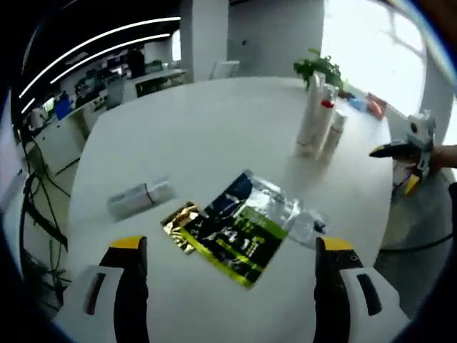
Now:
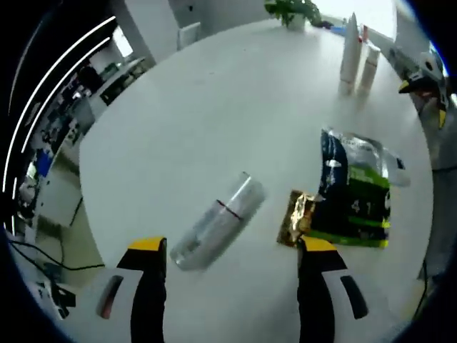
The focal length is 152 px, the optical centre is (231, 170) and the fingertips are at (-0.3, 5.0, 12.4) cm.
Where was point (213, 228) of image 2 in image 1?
[134, 196]
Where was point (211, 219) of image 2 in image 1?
[137, 192]
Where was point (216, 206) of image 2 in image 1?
[142, 186]
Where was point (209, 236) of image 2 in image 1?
[130, 200]
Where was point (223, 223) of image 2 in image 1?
[142, 198]
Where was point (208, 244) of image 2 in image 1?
[128, 204]
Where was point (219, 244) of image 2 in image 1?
[133, 208]
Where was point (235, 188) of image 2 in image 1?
[156, 182]
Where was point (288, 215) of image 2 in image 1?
[177, 213]
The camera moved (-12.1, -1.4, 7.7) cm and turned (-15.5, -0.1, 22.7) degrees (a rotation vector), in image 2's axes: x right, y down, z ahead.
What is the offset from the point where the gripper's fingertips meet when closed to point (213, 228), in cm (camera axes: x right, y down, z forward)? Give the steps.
Same point in image 1: (134, 196)
Lens distortion: too large to triangulate
Depth ≈ 13.5 cm
Right of the camera ≈ -1.7 cm
Down from the camera ≈ 5.5 cm
From the fingertips = (right, down, depth) - fingertips = (-1.7, 5.5, 13.5) - (-0.3, 5.0, 12.4) = (-1.4, 0.5, 1.1) cm
If I closed now, would that point be between the fingertips? maybe
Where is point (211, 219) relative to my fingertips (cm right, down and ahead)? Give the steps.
Same point in image 1: (137, 192)
Lens distortion: too large to triangulate
Depth ≈ 13.9 cm
Right of the camera ≈ -1.9 cm
Down from the camera ≈ 4.7 cm
From the fingertips = (right, down, depth) - fingertips = (-1.9, 4.7, 13.9) - (-0.3, 5.0, 12.4) = (-1.6, -0.3, 1.5) cm
If I closed now, would that point be between the fingertips? maybe
